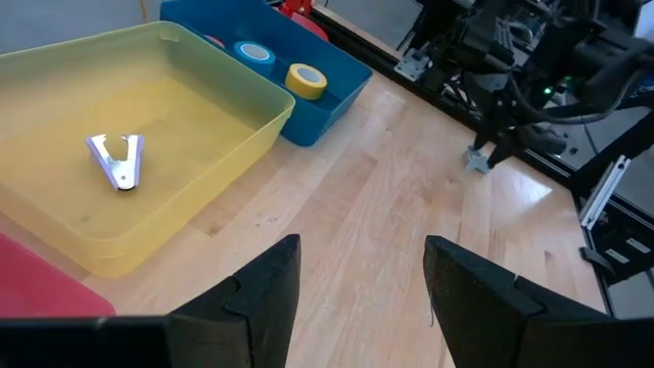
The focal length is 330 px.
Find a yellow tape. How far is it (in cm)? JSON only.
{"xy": [305, 79], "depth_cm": 49.6}
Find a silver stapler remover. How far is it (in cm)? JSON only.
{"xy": [124, 174], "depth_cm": 28.8}
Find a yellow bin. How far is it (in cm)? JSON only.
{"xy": [276, 102], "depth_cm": 38.7}
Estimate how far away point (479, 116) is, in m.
0.671
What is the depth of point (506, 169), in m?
0.620
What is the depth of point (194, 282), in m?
0.265
